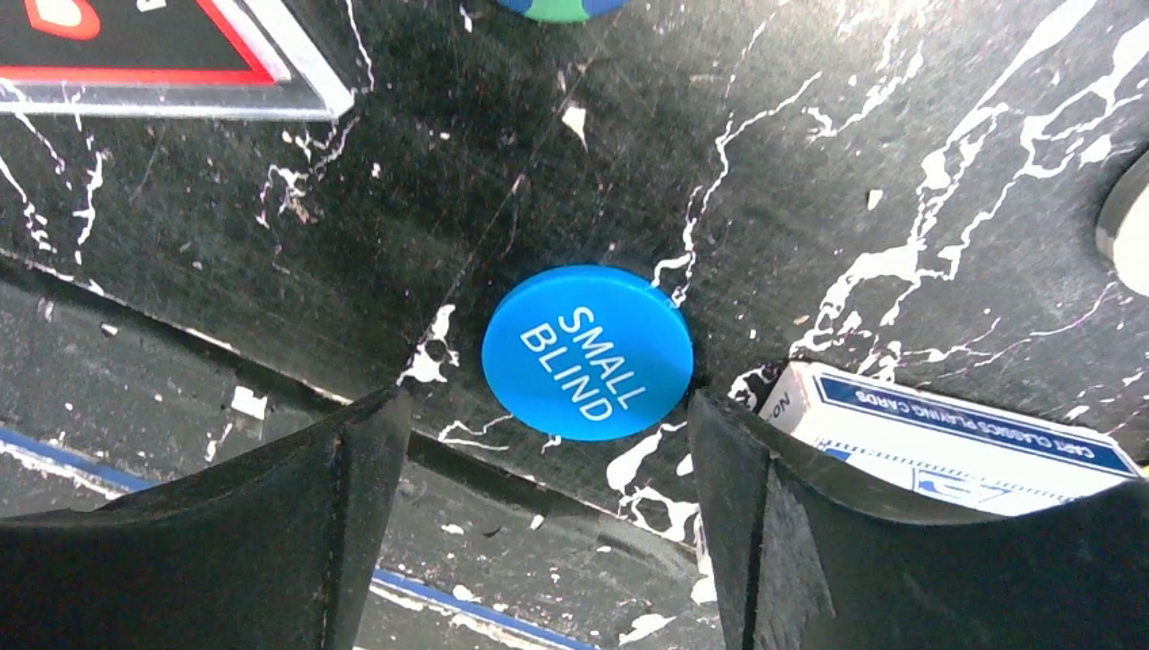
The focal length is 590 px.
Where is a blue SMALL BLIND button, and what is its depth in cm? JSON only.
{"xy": [587, 352], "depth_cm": 13.8}
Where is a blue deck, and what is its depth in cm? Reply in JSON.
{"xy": [950, 434], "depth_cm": 13.2}
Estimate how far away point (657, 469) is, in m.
0.169
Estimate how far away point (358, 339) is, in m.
0.146
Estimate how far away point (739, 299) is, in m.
0.133
